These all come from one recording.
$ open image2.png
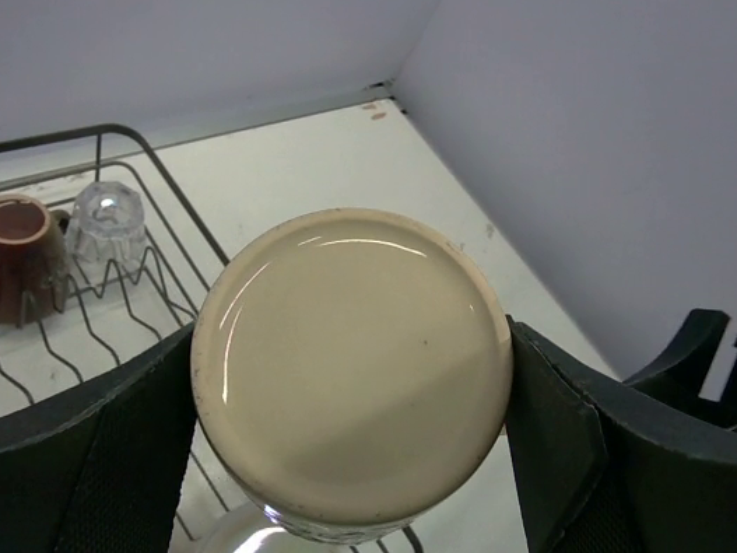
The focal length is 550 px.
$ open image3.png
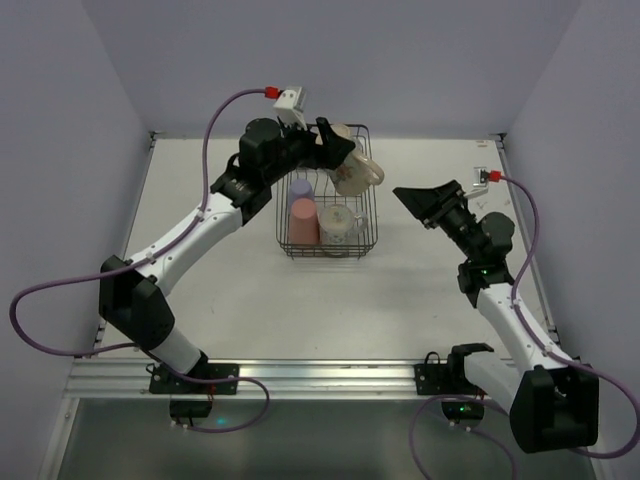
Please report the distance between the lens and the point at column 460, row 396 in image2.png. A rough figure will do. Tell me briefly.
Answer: Looks like 5 inches.
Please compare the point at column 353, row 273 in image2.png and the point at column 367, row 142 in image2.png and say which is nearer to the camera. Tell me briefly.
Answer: It's the point at column 353, row 273 in image2.png.
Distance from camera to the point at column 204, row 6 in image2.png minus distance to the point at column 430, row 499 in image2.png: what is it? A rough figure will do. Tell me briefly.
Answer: My estimate is 16 inches.
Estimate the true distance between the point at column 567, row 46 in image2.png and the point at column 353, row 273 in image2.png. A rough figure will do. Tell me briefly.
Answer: Roughly 25 inches.
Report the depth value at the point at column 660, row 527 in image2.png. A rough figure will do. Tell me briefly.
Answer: Roughly 2 inches from the viewpoint.
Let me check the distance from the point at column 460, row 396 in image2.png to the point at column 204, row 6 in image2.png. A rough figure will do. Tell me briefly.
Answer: Somewhere around 20 inches.
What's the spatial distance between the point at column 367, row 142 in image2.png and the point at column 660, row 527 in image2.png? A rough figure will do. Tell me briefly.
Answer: About 28 inches.
